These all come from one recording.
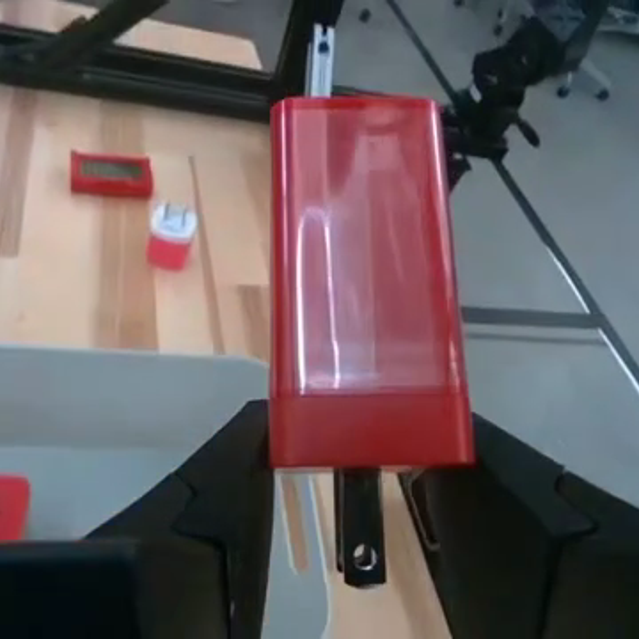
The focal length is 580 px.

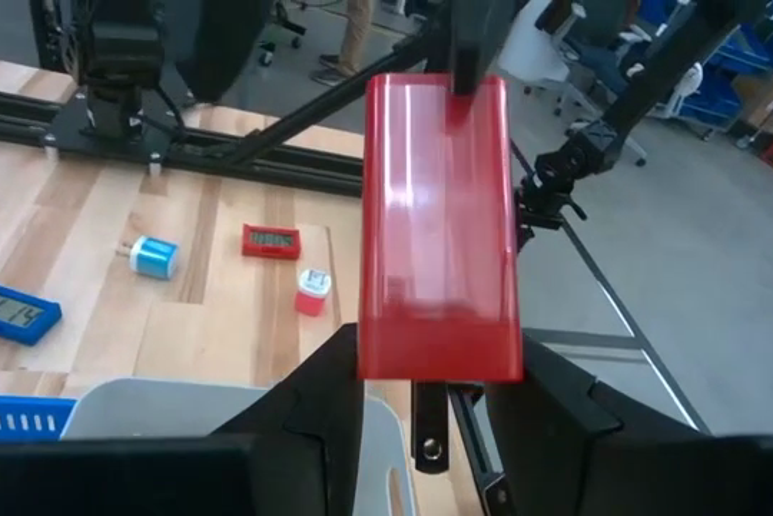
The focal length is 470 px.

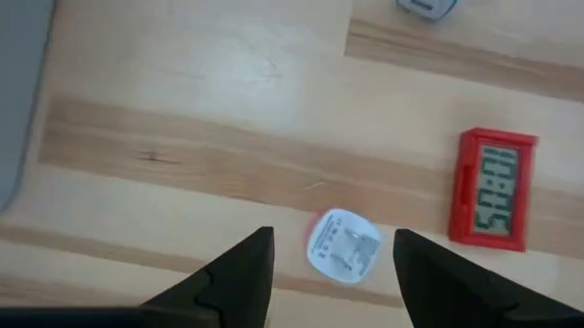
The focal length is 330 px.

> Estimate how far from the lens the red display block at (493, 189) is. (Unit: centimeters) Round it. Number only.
17
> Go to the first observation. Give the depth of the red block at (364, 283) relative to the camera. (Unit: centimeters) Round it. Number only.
8
